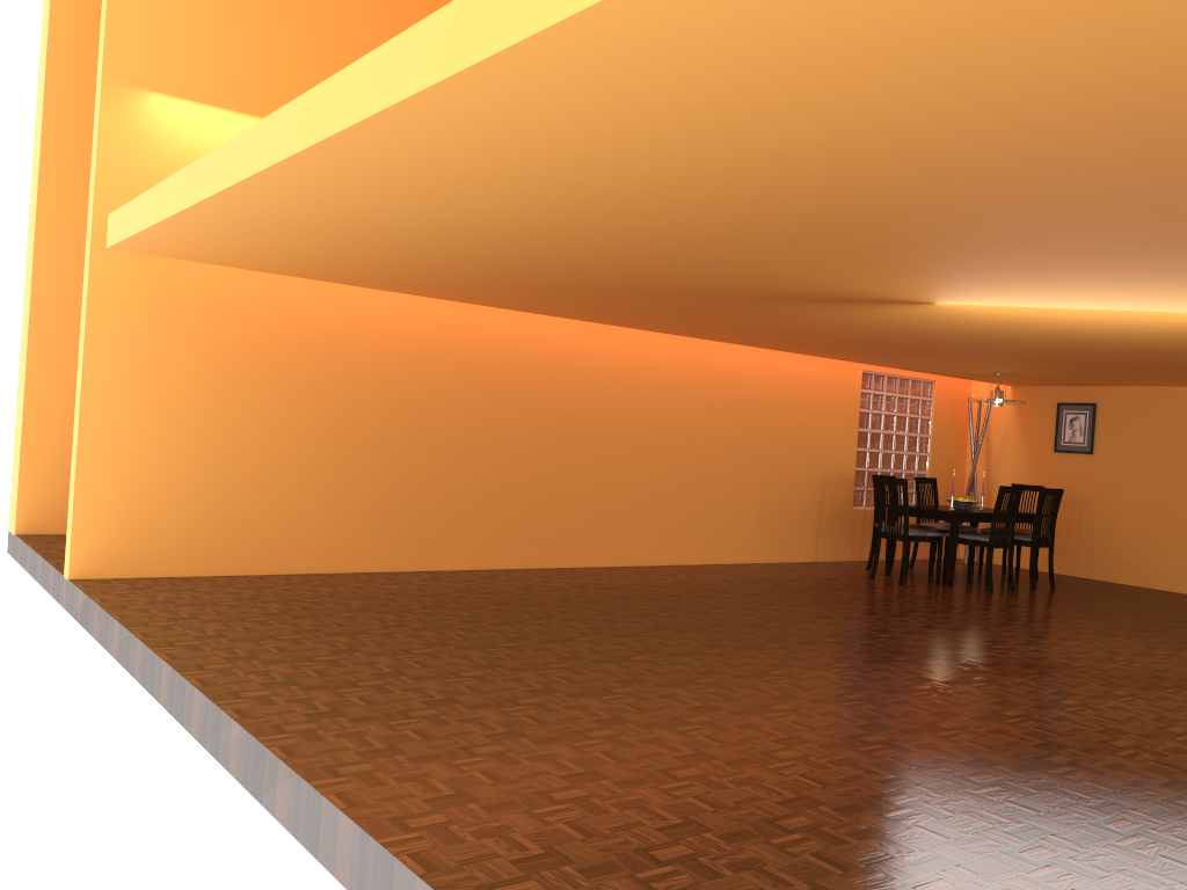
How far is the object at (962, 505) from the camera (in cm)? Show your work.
Opposite edges: (949, 503), (977, 504)
Physical size: about 23.4 cm
Size in the image = sqrt((977 - 949)^2 + (504 - 503)^2) = 28 px
Focal length: about 1030 px
Depth = focal length * physical size / size in the image = 1030 * 23.4 / 28 = 860.8 cm
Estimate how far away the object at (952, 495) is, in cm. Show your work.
Opposite edges: (953, 470), (951, 509)
Physical size: about 30.9 cm
Size in the image = sqrt((953 - 951)^2 + (509 - 470)^2) = 39 px
Depth = focal length * physical size / size in the image = 1030 * 30.9 / 39 = 816.1 cm
